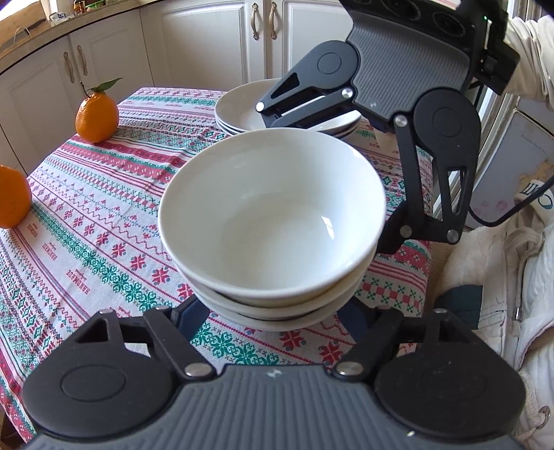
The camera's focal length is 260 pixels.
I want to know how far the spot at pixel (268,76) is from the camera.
around 32.8 in
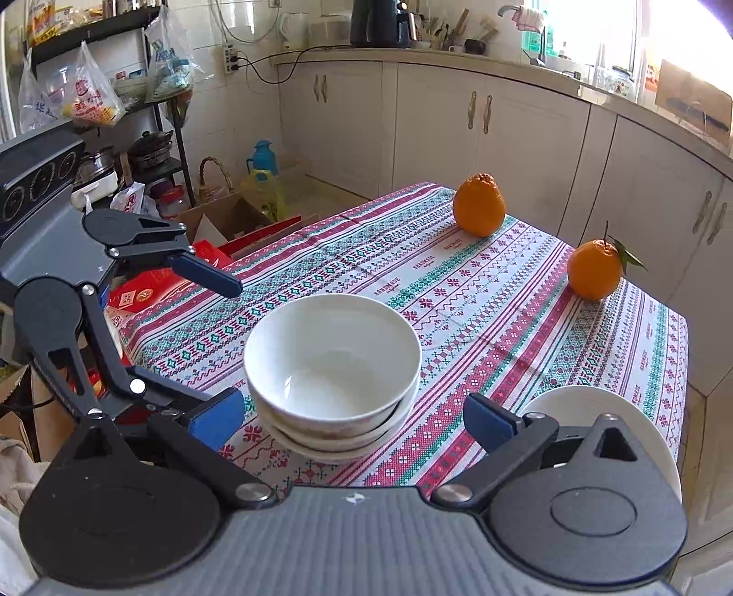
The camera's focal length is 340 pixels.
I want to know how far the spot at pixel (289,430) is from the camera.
around 7.2 in
